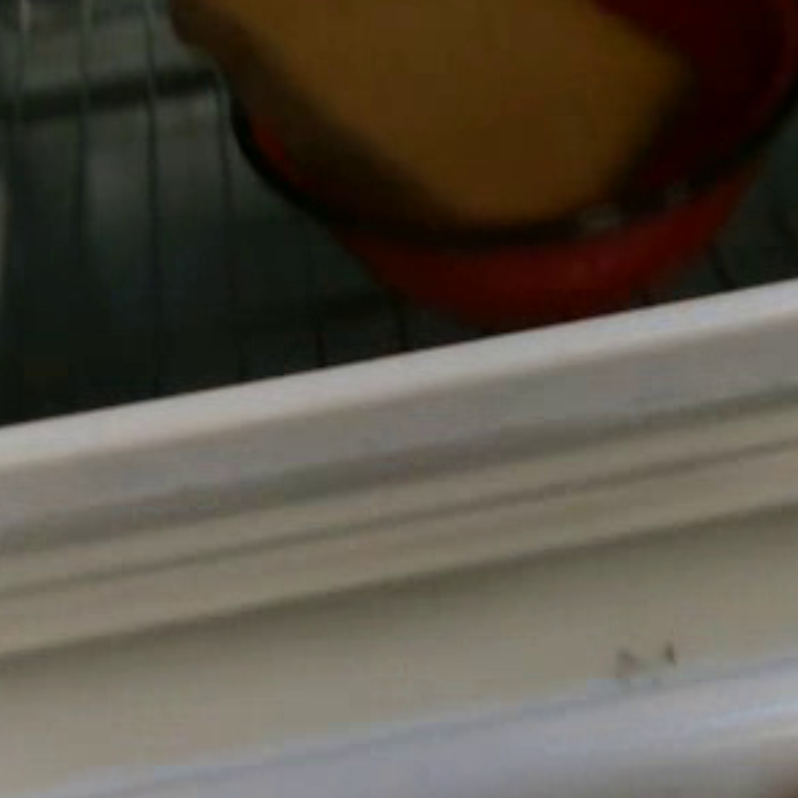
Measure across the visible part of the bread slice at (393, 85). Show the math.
Real span ~ 13.0 cm
Opposite edges: (233, 85), (688, 85)
Apparent span = 688 - 233 = 455 px
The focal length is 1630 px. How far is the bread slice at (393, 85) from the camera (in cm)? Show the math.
Depth = focal length * real span / apparent span = 1630 * 13.0 / 455 = 46.6 cm
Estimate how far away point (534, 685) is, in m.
0.445
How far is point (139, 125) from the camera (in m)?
0.581
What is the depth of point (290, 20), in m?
0.432
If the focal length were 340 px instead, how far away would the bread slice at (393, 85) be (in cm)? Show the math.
Depth = focal length * real span / apparent span = 340 * 13.0 / 455 = 9.7 cm
